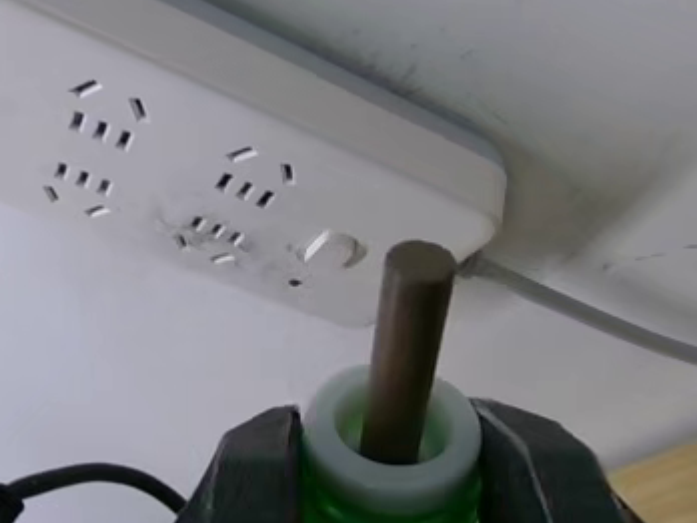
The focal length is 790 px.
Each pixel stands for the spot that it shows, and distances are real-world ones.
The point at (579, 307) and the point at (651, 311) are 3.2 centimetres apart.
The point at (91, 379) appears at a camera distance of 41.1 centimetres.
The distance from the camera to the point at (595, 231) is 27.5 centimetres.
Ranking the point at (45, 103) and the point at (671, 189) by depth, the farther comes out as the point at (671, 189).
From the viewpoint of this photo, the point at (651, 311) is 31.3 centimetres away.
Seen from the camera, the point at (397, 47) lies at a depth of 21.9 centimetres.
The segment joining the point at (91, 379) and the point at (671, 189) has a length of 29.9 centimetres.
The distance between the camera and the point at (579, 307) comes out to 30.4 centimetres.
